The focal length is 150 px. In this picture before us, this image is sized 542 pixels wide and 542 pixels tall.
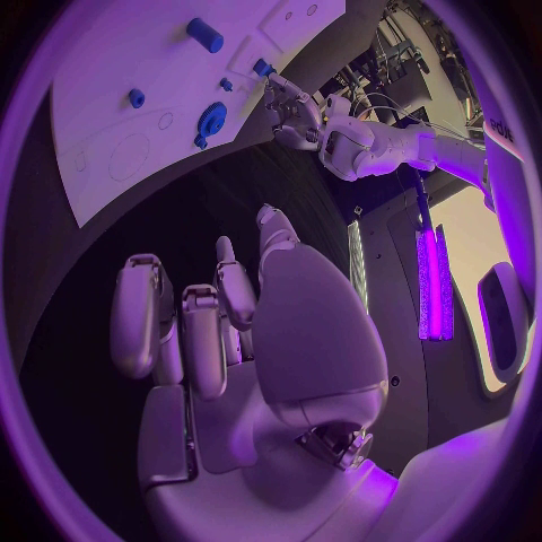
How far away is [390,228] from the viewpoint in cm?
180.8

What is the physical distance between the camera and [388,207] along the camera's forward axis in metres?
2.044

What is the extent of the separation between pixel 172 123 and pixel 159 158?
0.058m

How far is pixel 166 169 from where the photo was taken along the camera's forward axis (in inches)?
9.81

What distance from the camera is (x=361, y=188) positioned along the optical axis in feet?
7.312

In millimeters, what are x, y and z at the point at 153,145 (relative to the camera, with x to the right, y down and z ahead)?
(-165, -146, 154)

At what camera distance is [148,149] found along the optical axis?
152 millimetres

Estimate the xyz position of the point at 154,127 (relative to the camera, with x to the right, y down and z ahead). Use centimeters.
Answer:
(-14.7, -15.1, 13.1)

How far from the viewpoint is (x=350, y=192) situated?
2.335m

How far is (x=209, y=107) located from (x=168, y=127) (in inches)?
3.12

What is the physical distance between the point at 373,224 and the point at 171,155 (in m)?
2.790

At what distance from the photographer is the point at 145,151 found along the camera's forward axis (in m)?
0.149

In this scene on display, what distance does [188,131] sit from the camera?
199mm

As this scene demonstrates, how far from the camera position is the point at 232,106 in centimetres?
23.5

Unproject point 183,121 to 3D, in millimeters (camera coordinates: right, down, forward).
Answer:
(-129, -186, 171)
